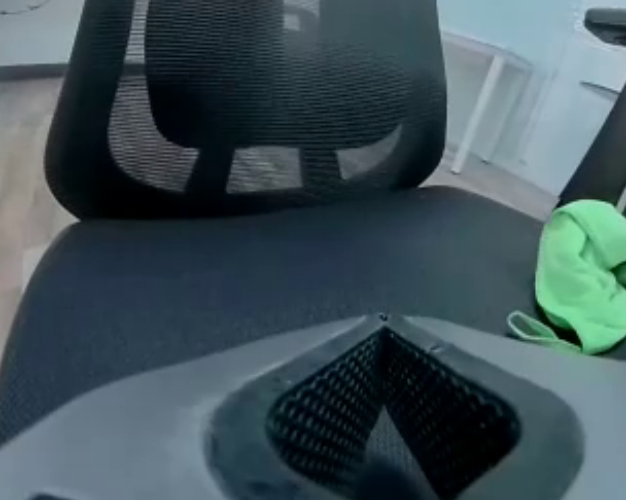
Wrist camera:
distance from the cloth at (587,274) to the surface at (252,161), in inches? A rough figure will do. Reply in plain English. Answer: The vector from the cloth at (587,274) to the surface at (252,161) has a length of 13 inches.
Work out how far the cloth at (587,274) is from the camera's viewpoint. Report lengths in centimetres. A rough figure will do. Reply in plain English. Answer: The cloth at (587,274) is at a depth of 18 centimetres.
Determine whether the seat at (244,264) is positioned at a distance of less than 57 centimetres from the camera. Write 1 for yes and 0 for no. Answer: 1
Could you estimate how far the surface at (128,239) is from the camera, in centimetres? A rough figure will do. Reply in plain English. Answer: The surface at (128,239) appears at a camera distance of 25 centimetres.
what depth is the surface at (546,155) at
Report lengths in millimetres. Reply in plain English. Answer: The camera is separated from the surface at (546,155) by 1770 millimetres.
